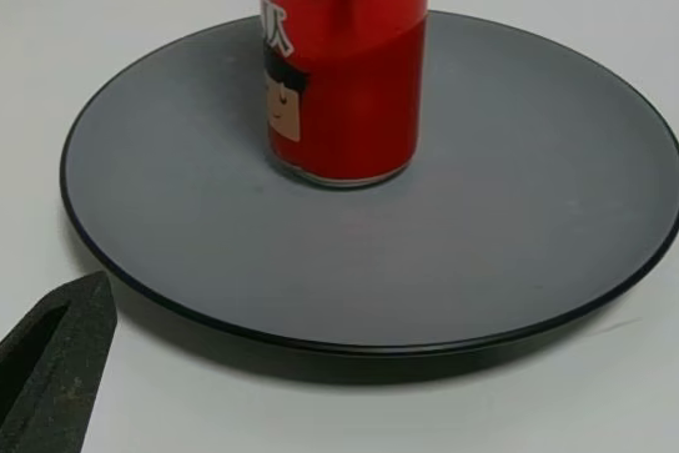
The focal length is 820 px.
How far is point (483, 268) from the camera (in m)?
0.265
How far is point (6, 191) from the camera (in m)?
0.312
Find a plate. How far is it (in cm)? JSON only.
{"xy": [544, 215], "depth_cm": 28.9}
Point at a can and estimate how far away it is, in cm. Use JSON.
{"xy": [343, 41], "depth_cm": 25.9}
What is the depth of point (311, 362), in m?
0.247
